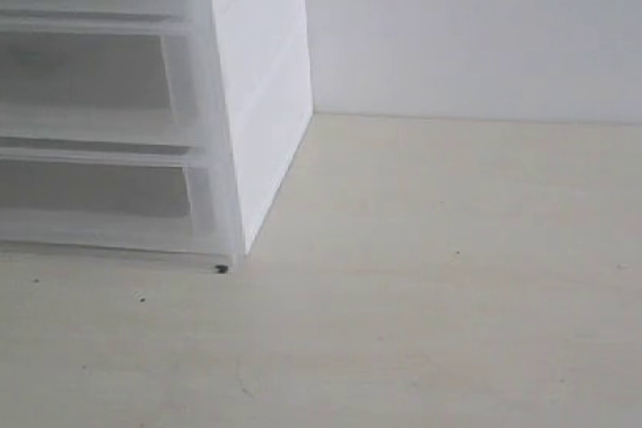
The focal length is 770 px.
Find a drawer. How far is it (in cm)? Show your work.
Pixel: (70, 87)
Opposite edges: (57, 139), (60, 34)
Size in the image = √((60 - 57)² + (139 - 34)²) = 105 px
True size ≈ 5.9 cm
Depth = focal length · true size / size in the image = 770 · 5.9 / 105 = 43.3 cm
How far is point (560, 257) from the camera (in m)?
0.49
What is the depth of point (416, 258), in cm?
48.7
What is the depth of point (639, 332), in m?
0.43
